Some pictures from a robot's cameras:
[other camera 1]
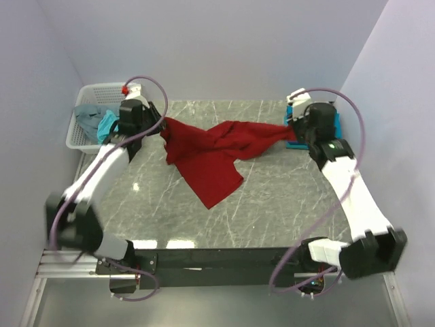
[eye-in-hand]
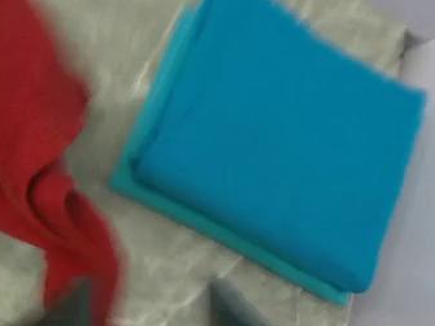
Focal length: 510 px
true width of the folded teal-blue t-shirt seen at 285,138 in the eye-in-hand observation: 23.9 cm
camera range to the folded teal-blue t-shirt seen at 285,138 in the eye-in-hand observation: 42.6 cm
